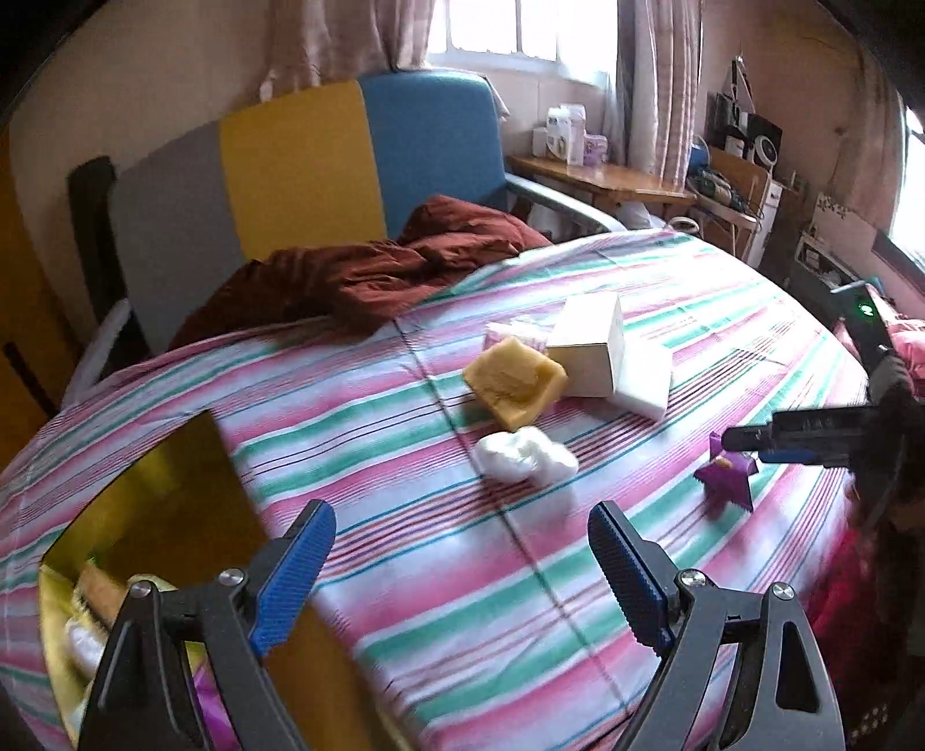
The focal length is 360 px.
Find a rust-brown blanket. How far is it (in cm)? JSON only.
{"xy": [364, 282], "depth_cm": 34.8}
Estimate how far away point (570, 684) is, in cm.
14.3
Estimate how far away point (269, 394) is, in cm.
30.2
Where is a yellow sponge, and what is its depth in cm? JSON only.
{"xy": [512, 379], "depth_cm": 25.5}
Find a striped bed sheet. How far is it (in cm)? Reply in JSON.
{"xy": [467, 593], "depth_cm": 18.6}
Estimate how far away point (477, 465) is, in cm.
24.8
